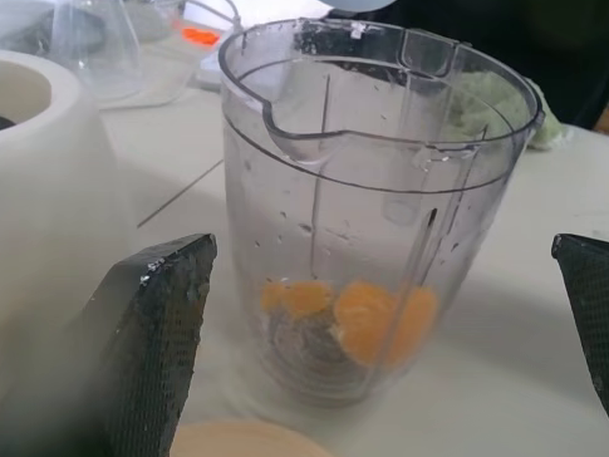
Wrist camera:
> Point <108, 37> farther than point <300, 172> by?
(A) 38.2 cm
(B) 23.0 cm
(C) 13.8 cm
(A)
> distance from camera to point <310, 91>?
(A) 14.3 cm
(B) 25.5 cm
(B)
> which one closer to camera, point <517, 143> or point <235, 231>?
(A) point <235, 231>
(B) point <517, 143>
(B)
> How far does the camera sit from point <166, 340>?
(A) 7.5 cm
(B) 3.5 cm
(A)
